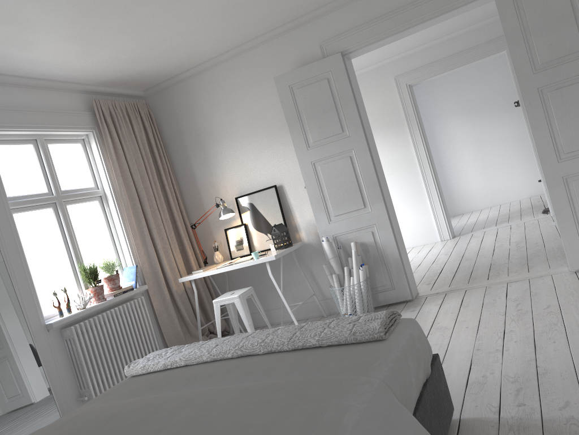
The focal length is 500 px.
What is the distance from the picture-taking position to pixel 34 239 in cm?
406

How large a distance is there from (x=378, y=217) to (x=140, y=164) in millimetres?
2409

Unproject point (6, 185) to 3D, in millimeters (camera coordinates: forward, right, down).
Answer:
(3961, -2236, -239)

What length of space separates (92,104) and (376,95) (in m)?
4.24

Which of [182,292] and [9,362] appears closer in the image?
[9,362]

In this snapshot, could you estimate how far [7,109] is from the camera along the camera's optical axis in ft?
13.0

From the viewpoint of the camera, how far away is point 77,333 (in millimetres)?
3919

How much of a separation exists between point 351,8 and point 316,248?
224cm

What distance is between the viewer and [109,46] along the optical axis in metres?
4.03

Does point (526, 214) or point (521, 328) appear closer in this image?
point (521, 328)

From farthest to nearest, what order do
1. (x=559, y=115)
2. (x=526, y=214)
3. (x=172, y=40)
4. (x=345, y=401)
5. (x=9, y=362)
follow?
(x=526, y=214)
(x=172, y=40)
(x=559, y=115)
(x=9, y=362)
(x=345, y=401)

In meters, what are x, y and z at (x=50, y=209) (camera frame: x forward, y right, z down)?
(4.26, -2.03, -0.05)

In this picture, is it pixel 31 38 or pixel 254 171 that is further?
pixel 254 171

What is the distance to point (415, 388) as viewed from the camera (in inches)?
72.5

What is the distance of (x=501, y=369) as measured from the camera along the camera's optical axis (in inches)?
106

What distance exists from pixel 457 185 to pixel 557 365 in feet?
25.2

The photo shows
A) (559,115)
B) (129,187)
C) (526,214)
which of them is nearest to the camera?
(559,115)

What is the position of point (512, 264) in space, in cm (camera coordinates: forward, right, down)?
(485, 216, 47)

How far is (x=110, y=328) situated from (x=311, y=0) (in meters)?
3.27

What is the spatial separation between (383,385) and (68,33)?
3.28 m

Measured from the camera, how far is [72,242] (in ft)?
14.1

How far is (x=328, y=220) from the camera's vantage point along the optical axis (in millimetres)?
4712

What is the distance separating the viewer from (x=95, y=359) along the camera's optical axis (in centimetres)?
403
